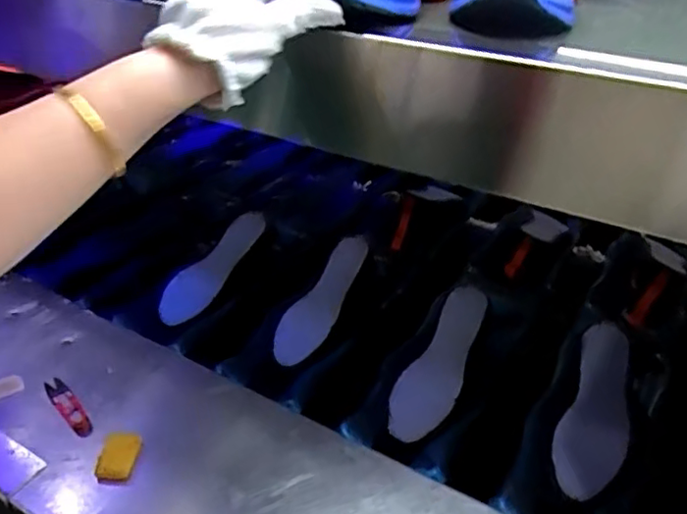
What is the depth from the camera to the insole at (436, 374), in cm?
76.9
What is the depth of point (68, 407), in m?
0.68
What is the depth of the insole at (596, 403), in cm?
72.0
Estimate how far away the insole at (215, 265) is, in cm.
94.8
